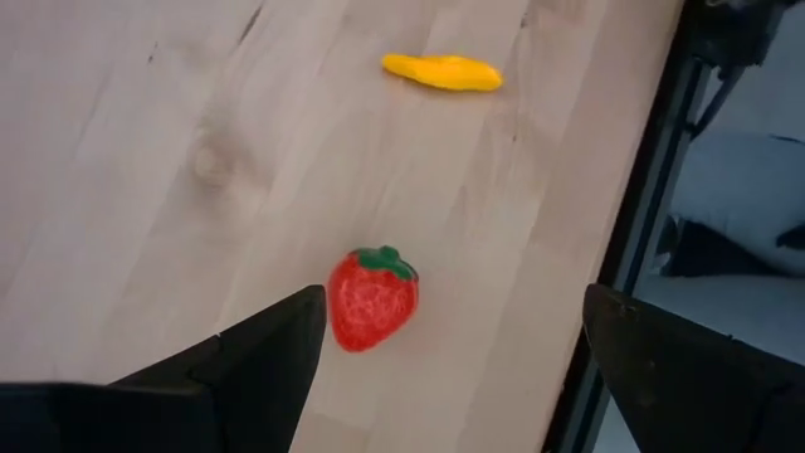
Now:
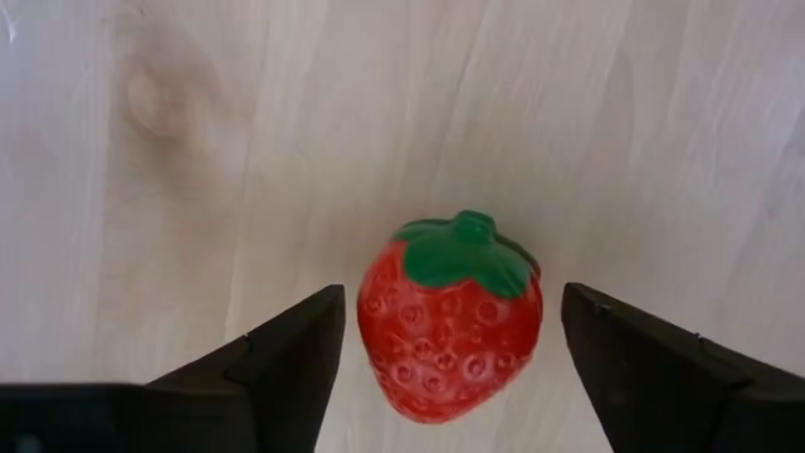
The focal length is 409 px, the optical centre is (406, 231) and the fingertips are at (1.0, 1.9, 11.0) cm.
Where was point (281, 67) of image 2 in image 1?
[295, 157]
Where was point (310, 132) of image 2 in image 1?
[304, 193]
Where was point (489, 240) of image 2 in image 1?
[397, 260]
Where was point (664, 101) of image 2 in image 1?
[479, 205]
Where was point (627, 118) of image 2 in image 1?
[464, 209]
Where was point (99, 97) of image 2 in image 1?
[175, 156]
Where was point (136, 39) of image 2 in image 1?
[209, 130]
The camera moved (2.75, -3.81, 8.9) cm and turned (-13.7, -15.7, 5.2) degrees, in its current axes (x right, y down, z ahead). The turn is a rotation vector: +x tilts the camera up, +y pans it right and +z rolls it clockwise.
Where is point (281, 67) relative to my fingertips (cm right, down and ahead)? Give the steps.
In image 1: (295, 157)
Lens distortion: small
Without the rotation = (295, 157) rotated by (13.7, 15.7, -5.2) degrees = (395, 60)
Parallax in x = 395 - 281 = 114 px
Pixels from centre = 395 - 406 = -11 px
Depth = (focal length * move right - pixels from centre * move ahead) / parallax = (409 * 2.75 - (-11) * 8.9) / 114 = (1124.75 - (-97.9)) / 114 = 1222.65 / 114 = 10.7 cm
Right of the camera = (x - centre x) * depth / focal length = (281 - 406) * 10.7 / 409 = -3.3 cm
Down from the camera = (y - centre y) * depth / focal length = (67 - 231) * 10.7 / 409 = -4.3 cm
From the fingertips = (right, down, depth) - fingertips = (-3.3, -4.3, 10.7) - (1.0, 1.9, 11.0) = (-4.3, -6.2, -0.3) cm
Is that point where the fingertips would close? no
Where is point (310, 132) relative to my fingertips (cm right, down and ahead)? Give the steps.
In image 1: (304, 193)
Lens distortion: small
Without the rotation = (304, 193) rotated by (13.7, 15.7, -5.2) degrees = (409, 97)
Parallax in x = 409 - 310 = 99 px
Pixels from centre = 409 - 406 = 3 px
Depth = (focal length * move right - pixels from centre * move ahead) / parallax = (409 * 2.75 - 3 * 8.9) / 99 = (1124.75 - 26.7) / 99 = 1098.05 / 99 = 11.1 cm
Right of the camera = (x - centre x) * depth / focal length = (310 - 406) * 11.1 / 409 = -2.6 cm
Down from the camera = (y - centre y) * depth / focal length = (132 - 231) * 11.1 / 409 = -2.7 cm
From the fingertips = (right, down, depth) - fingertips = (-2.6, -2.7, 11.1) - (1.0, 1.9, 11.0) = (-3.6, -4.6, 0.1) cm
Is that point where the fingertips would close? no
